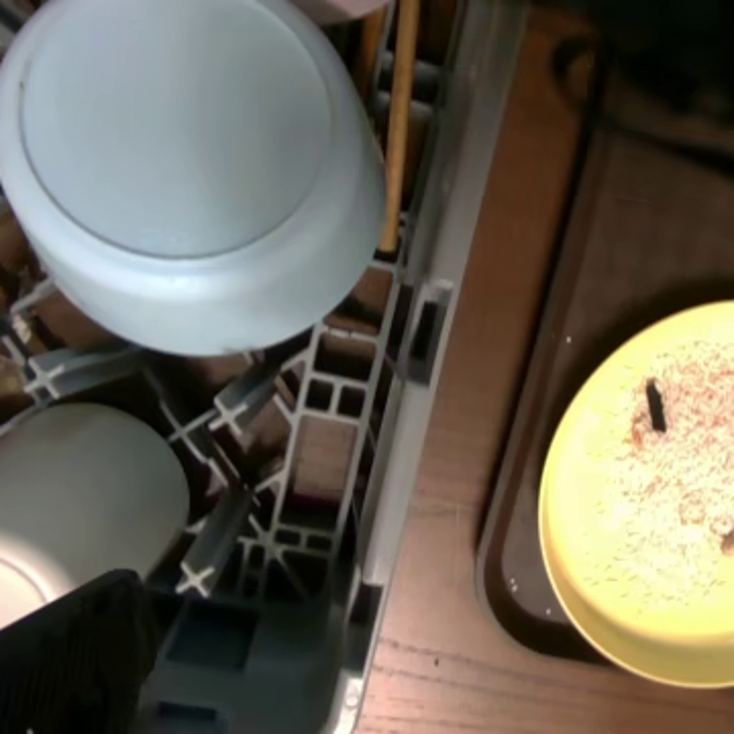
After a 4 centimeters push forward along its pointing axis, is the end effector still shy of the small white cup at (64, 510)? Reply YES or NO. YES.
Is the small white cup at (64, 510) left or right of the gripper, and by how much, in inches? 4.8 inches left.
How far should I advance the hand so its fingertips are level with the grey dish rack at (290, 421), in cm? 17.1 centimeters.
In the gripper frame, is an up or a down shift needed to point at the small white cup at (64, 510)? Down.
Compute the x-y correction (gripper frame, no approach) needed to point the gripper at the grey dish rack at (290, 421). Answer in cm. 7.2 centimeters left, 7.1 centimeters down.
